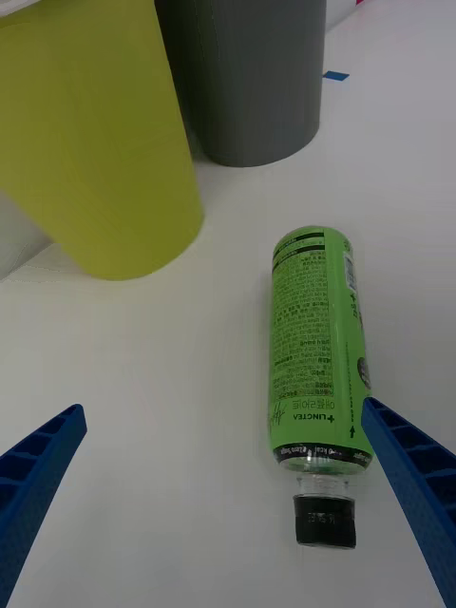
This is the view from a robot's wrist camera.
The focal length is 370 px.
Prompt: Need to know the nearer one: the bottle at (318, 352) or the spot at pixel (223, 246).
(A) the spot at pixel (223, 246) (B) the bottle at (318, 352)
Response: (B) the bottle at (318, 352)

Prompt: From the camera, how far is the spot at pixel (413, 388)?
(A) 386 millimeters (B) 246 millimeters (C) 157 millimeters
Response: (B) 246 millimeters

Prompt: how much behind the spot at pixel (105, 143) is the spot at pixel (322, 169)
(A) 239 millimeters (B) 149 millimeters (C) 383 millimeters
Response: (B) 149 millimeters

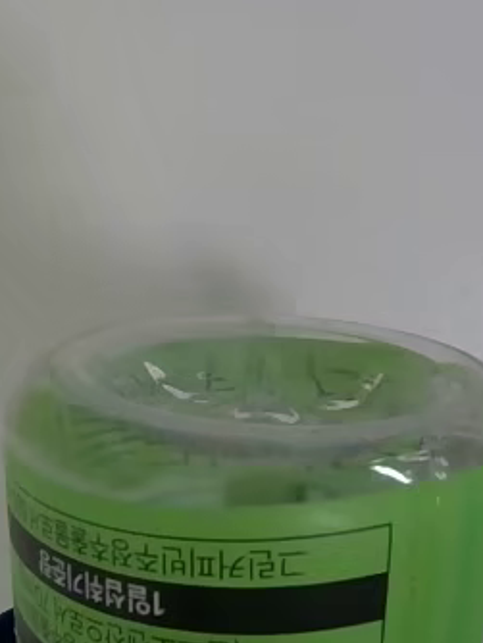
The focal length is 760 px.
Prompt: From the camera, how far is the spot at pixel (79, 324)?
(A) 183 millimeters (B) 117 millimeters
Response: (A) 183 millimeters

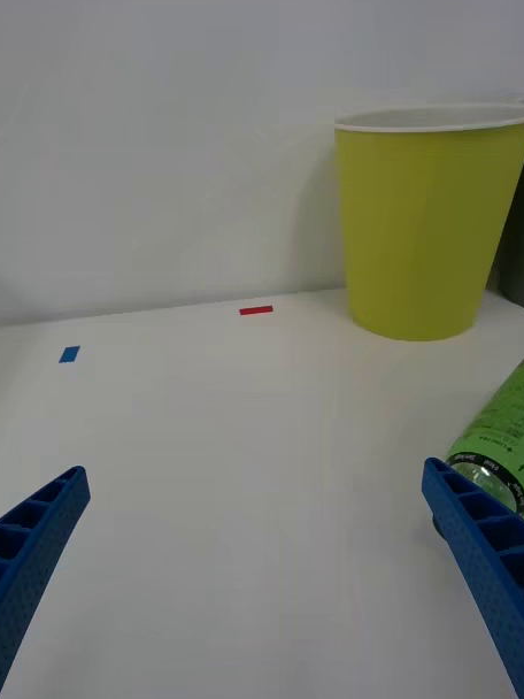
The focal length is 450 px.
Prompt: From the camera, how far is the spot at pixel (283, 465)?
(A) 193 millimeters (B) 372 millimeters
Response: (B) 372 millimeters

